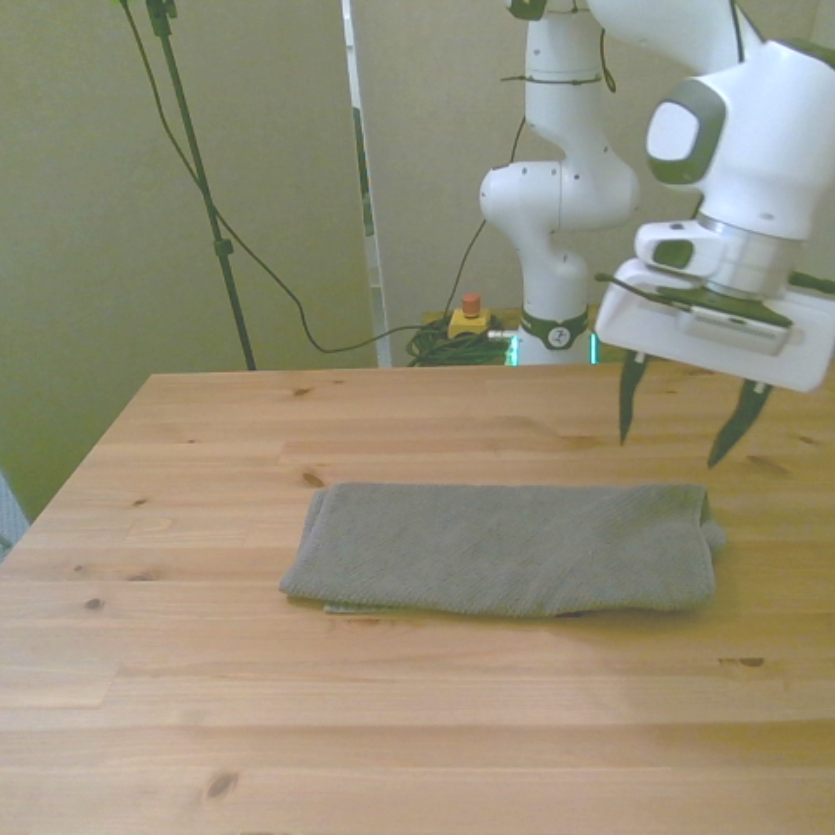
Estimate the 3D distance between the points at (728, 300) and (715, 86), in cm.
17.3
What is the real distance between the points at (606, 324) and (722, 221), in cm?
12.4
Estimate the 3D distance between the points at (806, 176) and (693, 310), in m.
0.132
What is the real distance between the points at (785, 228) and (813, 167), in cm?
4.5
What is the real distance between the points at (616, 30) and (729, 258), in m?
0.329
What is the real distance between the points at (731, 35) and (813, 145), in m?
0.252
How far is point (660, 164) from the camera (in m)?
0.588
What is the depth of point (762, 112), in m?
0.501
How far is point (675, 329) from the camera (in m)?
0.595
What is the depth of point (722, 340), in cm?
59.1
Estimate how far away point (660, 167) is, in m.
0.592
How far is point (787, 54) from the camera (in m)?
0.489
